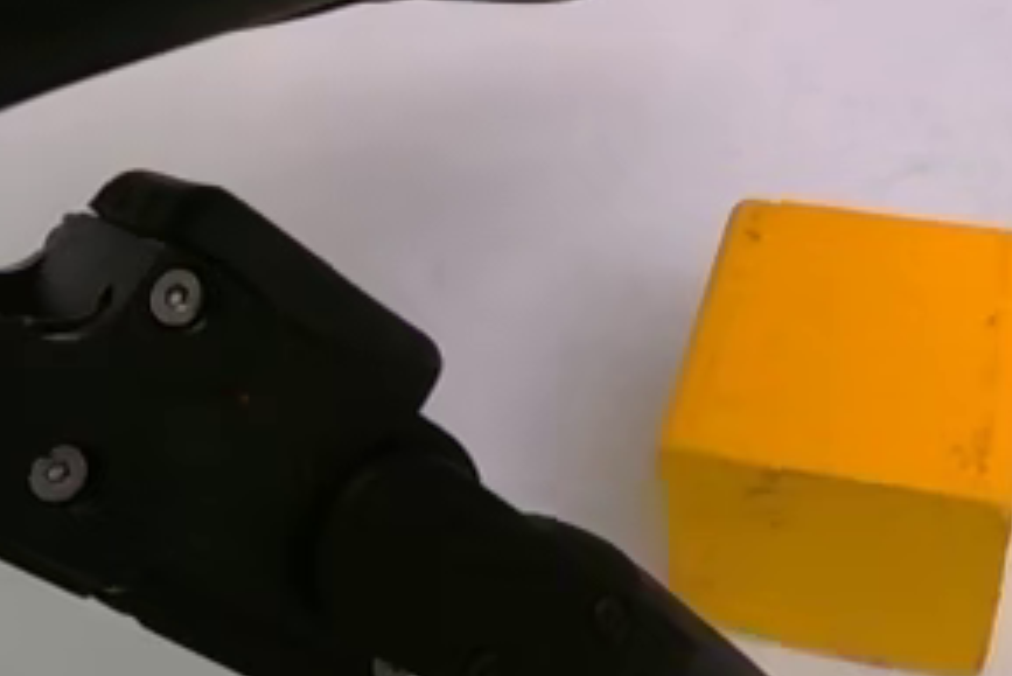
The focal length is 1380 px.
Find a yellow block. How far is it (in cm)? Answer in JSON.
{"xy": [842, 453], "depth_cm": 18.6}
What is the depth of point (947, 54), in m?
0.309
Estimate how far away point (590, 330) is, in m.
0.270
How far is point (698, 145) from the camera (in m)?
0.301
